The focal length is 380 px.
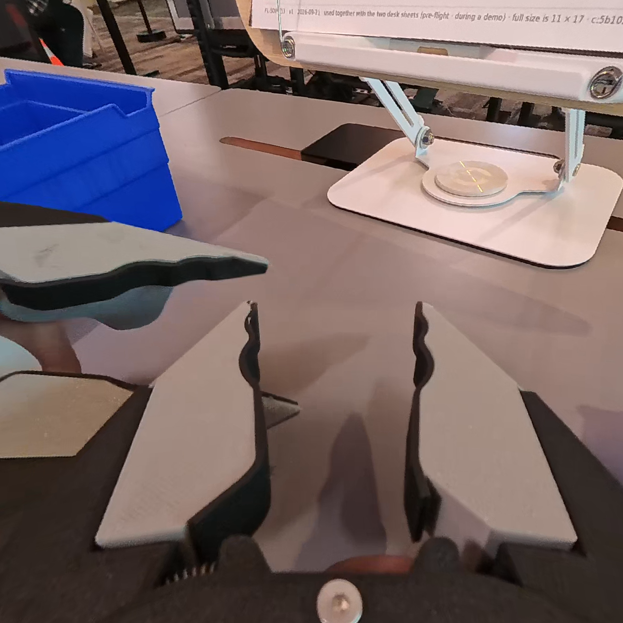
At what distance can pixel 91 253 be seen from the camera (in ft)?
0.486

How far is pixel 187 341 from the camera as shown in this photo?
254mm

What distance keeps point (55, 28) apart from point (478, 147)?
4793 mm

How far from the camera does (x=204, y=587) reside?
49 millimetres

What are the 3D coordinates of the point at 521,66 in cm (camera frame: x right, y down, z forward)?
(9.7, -11.1, 18.0)

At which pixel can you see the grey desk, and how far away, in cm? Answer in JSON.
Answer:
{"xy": [509, 310], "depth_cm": 23.7}

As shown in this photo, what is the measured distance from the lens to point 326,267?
29.3cm

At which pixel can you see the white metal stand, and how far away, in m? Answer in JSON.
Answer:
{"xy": [474, 200], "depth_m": 0.321}

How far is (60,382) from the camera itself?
0.394ft

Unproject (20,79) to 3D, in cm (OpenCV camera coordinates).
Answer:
(-26.7, -21.0, 39.3)

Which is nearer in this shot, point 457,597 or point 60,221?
point 457,597

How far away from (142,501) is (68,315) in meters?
0.123

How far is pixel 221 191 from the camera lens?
406 mm

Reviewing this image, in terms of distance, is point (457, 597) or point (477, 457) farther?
point (477, 457)

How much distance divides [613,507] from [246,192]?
1.267ft

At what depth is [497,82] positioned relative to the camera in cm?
19.2

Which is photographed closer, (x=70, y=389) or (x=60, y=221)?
(x=70, y=389)

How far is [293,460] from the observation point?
0.183 m

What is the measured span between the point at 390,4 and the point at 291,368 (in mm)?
210
